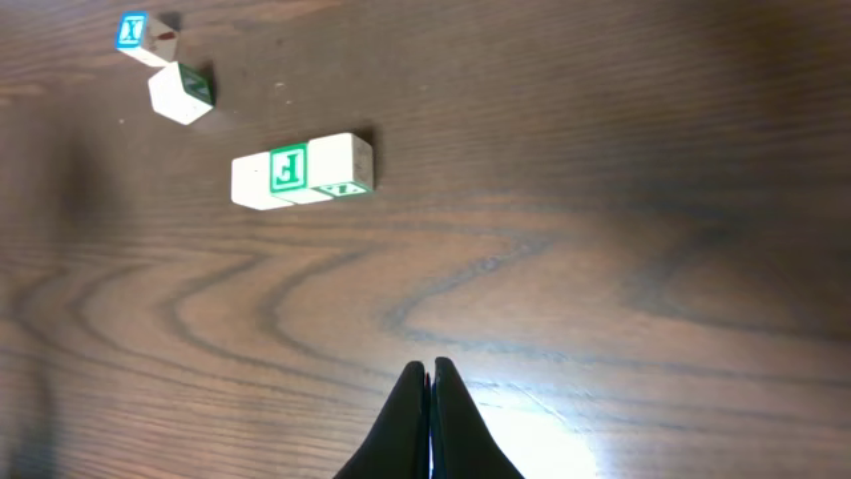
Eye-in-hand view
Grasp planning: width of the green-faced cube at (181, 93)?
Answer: 4.4 cm
